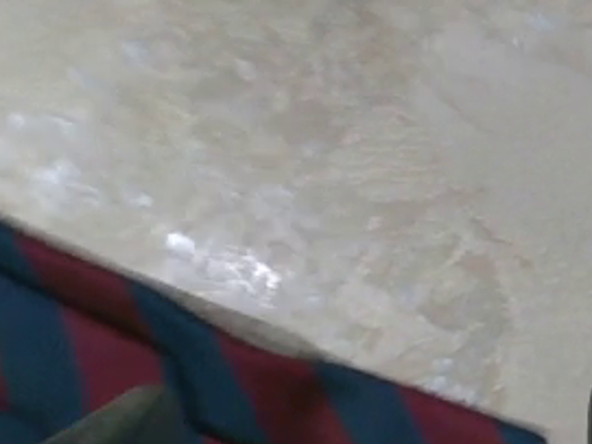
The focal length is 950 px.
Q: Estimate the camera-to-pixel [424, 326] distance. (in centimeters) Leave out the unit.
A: 28.0
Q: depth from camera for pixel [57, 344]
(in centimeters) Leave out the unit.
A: 26.8
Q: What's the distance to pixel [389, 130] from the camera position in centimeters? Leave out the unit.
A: 25.9
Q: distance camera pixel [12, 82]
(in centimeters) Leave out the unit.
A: 25.2
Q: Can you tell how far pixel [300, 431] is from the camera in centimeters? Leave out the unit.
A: 28.4
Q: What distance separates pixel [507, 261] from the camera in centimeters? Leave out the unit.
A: 27.4
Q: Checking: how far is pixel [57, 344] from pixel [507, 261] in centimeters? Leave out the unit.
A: 12.8
